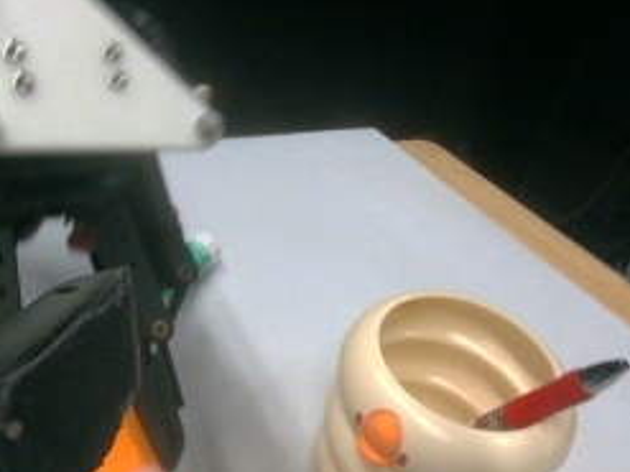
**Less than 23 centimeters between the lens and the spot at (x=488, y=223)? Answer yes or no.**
No

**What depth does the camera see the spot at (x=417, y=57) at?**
139.3 centimeters

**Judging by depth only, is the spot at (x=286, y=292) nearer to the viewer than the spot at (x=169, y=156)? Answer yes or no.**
Yes

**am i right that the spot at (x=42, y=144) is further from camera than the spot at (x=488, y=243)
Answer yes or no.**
No

